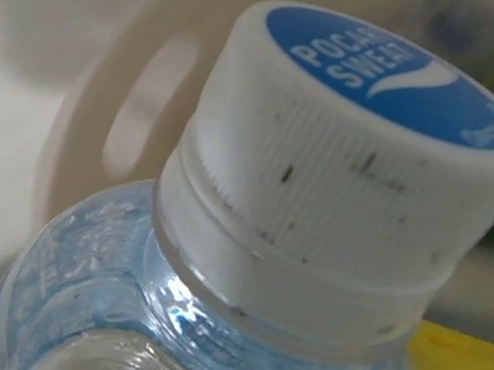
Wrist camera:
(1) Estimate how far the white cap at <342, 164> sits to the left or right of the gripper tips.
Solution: 18 mm right.
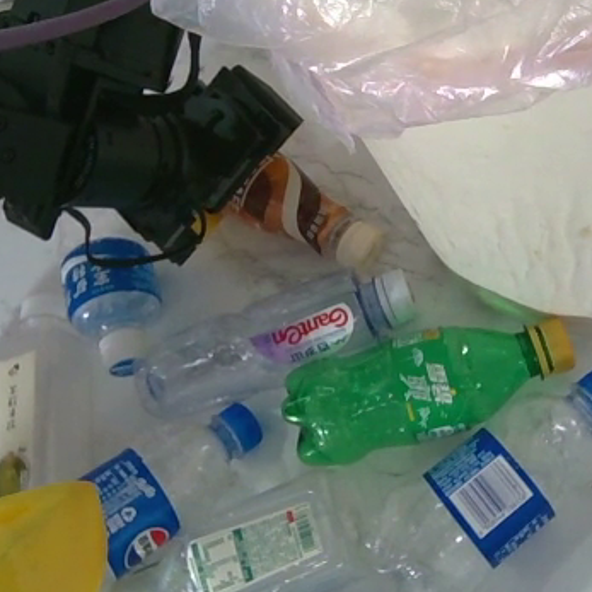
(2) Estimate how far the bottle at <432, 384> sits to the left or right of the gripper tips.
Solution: 38 mm right.
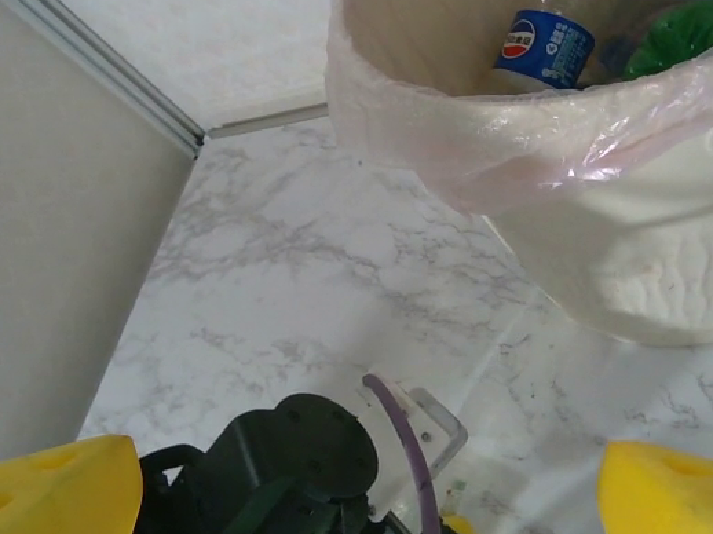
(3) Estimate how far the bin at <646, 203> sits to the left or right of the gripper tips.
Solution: 115 mm right.
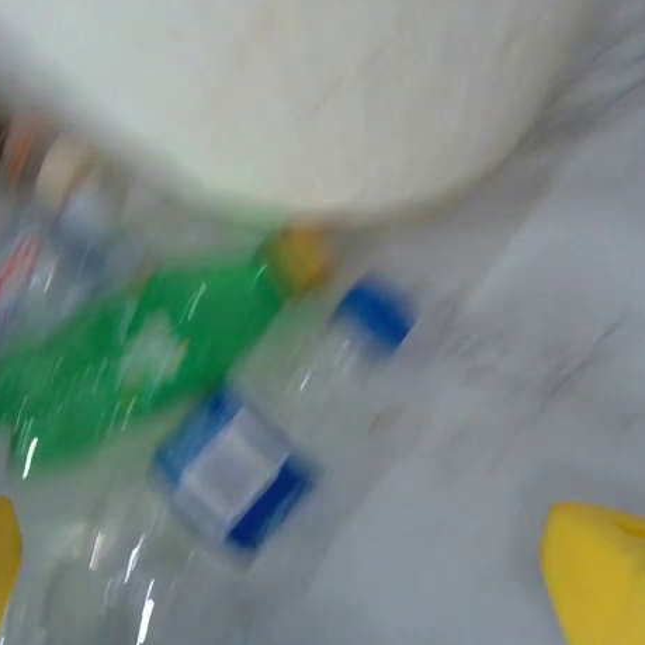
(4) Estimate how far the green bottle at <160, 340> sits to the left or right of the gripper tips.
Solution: 47 mm left.
